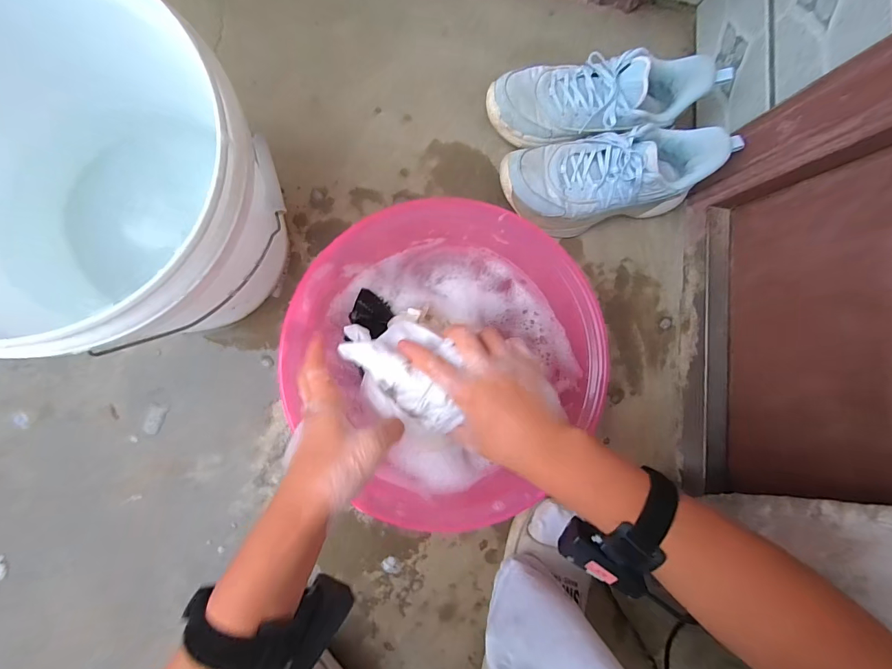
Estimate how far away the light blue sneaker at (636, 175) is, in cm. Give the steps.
Edge pixels: (503, 193), (743, 147)
Physical span across the line of sight ≈ 31.9 cm
Apparent span = √((743 - 503)² + (193 - 147)²) = 244 px
Focal length ≈ 390 px
Depth = focal length · physical span / apparent span = 390 · 31.9 / 244 = 51.0 cm
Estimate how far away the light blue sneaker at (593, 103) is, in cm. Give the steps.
Edge pixels: (487, 112), (732, 75)
Physical span across the line of sight ≈ 31.7 cm
Apparent span = √((732 - 487)² + (112 - 75)²) = 248 px
Depth = focal length · physical span / apparent span = 390 · 31.7 / 248 = 49.9 cm
